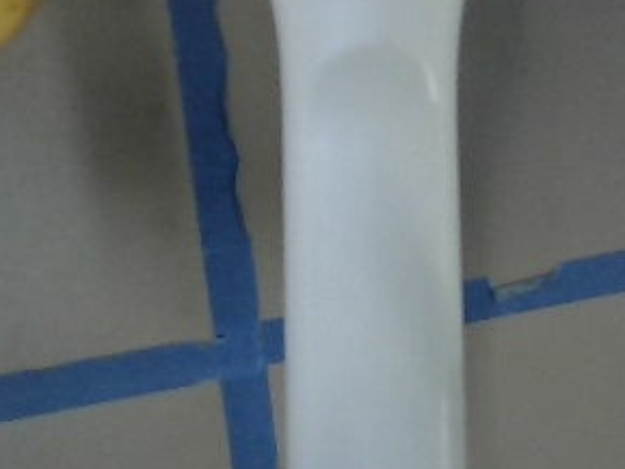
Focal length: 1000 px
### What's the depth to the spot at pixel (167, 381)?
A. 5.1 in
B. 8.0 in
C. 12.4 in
B

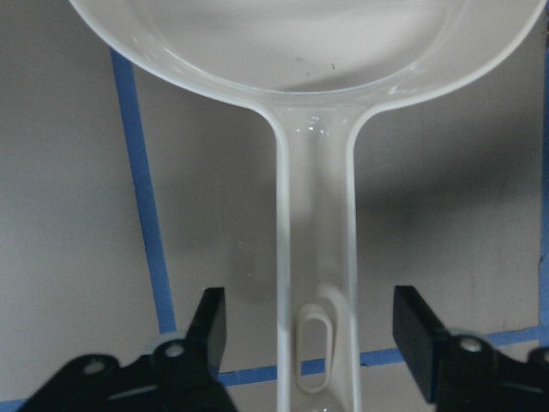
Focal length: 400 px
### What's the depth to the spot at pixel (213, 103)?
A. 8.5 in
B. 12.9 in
A

